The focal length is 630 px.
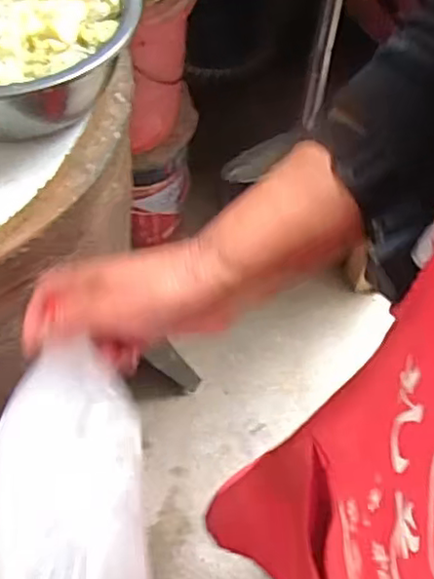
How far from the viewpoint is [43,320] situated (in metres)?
0.40

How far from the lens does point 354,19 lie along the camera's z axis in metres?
1.03

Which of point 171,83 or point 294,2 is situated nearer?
point 171,83

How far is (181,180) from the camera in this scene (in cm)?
135.3

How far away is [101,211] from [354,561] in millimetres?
381

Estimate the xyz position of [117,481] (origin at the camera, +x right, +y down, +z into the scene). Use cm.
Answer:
(-5.4, 10.2, 33.6)

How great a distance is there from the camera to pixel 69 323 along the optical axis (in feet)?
1.25

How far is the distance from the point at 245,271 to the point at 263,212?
0.03 m

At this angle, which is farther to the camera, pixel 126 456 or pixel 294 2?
pixel 294 2

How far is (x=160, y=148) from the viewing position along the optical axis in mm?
1197

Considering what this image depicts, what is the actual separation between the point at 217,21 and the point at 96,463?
1363 mm

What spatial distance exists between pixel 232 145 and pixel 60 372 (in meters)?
1.10

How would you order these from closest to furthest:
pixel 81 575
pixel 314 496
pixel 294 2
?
pixel 81 575
pixel 314 496
pixel 294 2

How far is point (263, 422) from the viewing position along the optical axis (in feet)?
4.21

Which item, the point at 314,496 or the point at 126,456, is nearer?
the point at 126,456

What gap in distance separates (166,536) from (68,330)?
88.2 cm

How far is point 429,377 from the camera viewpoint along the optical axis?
25.4cm

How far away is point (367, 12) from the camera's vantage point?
3.373 ft

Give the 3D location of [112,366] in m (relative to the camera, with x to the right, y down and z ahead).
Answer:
(-0.063, 0.046, 0.373)

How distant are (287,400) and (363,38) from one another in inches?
27.82

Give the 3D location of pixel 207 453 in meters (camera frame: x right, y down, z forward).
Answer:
(-0.022, 0.319, 1.238)

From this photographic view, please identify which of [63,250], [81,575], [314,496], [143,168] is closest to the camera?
[81,575]

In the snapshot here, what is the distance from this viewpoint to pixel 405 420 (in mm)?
277
